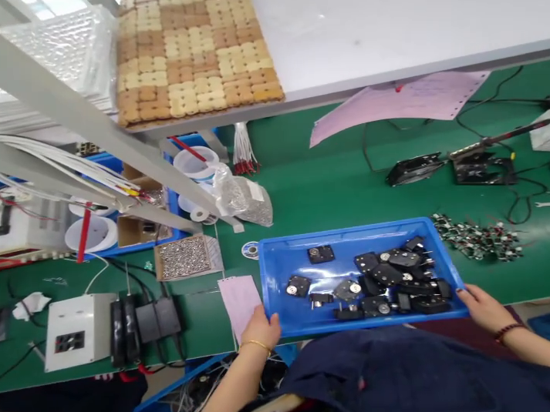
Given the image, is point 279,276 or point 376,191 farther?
point 376,191

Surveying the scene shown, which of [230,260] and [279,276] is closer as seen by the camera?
[279,276]

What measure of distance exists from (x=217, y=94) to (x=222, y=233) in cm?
53.3

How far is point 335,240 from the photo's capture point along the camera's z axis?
63.6 centimetres

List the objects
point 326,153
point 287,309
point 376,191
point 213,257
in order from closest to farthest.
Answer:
point 287,309
point 213,257
point 376,191
point 326,153

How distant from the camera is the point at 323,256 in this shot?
24.83 inches

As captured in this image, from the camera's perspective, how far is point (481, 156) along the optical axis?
2.069ft

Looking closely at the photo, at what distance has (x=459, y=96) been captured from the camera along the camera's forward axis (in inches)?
12.92

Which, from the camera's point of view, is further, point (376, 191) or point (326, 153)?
point (326, 153)

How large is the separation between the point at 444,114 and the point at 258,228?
56.8 cm

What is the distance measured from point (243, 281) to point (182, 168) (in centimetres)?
47.6

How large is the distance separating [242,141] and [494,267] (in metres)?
0.849

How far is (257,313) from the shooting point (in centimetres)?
52.1

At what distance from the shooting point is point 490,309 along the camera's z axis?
40.9 cm

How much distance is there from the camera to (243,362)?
0.398 m

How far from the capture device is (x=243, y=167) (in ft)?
2.629

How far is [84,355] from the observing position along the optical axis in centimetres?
59.1

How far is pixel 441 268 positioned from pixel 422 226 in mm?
138

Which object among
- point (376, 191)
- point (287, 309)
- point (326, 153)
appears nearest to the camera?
point (287, 309)

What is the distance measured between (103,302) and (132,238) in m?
0.231

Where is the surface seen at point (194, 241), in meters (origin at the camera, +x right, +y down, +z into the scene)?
(-0.209, 0.126, 0.668)

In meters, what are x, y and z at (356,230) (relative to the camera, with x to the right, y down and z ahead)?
(0.208, 0.086, 0.612)

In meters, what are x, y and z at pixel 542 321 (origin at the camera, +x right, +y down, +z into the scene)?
(1.258, 0.726, 1.012)
